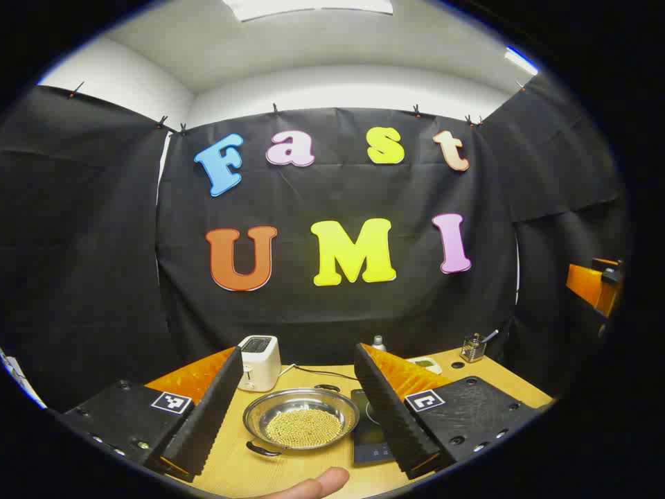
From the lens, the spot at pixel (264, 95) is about 1313 mm away.
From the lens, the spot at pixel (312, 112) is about 1062 mm away.
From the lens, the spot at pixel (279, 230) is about 928 mm away.
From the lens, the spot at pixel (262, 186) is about 955 mm away.
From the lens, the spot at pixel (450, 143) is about 980 mm away.
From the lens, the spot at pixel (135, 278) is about 649 mm away.
